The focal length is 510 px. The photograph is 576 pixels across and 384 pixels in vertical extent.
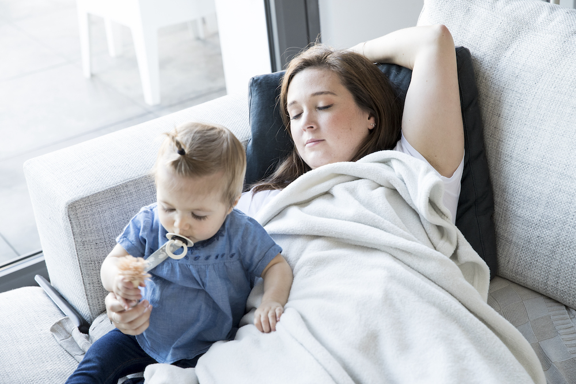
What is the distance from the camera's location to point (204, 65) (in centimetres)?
238

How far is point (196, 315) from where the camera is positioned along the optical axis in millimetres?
1048

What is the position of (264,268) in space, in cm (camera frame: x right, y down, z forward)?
(-5, 16, 107)

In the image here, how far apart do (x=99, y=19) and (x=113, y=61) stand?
0.19 metres

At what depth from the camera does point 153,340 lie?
1.06 m

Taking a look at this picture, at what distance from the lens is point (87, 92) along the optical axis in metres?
2.13

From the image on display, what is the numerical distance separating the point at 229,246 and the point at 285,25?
1392mm

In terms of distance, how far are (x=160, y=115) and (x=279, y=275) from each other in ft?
4.68

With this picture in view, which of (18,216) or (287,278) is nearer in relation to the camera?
(287,278)

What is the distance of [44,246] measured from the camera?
1420 mm

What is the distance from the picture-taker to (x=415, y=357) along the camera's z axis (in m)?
0.90

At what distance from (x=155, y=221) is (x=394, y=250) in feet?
1.63

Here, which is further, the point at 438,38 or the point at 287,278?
the point at 438,38

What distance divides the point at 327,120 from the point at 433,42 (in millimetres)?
320

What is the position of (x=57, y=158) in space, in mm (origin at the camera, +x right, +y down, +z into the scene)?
(-613, -90, 1350)

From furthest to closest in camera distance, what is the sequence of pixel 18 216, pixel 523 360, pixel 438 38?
pixel 18 216 > pixel 438 38 > pixel 523 360

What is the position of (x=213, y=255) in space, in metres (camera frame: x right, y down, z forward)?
(-0.15, 0.13, 1.03)

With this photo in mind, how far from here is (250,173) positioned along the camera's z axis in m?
1.43

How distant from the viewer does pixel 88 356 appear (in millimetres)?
1071

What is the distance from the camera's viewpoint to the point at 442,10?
53.5 inches

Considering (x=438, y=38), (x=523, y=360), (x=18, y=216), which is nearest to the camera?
(x=523, y=360)

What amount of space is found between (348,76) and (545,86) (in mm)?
458

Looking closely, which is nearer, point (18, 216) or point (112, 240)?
point (112, 240)
